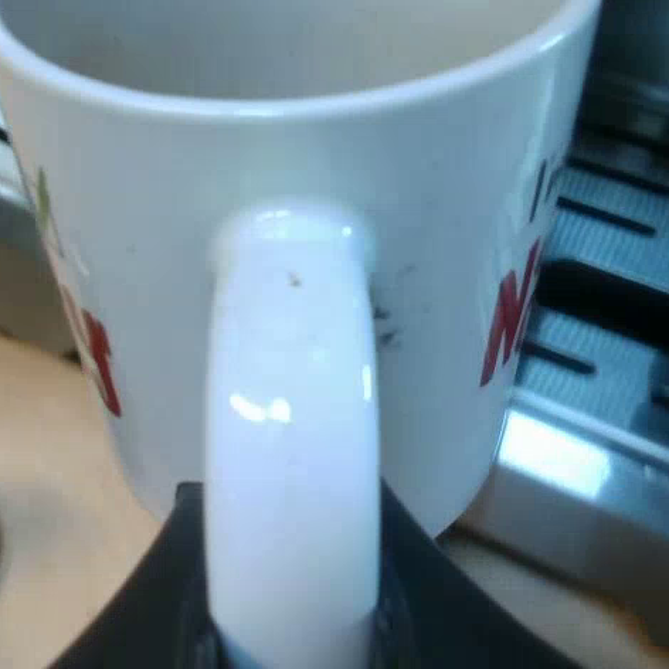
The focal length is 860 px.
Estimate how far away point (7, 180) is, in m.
0.231
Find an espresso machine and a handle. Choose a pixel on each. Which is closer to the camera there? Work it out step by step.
Espresso machine: at (597, 492), depth ≈ 18.4 cm
Handle: at (292, 400), depth ≈ 8.0 cm
Depths: 8.0 < 18.4
Closer: handle
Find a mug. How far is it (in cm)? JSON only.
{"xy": [292, 187], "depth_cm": 10.0}
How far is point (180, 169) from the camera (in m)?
0.099
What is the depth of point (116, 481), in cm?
24.3
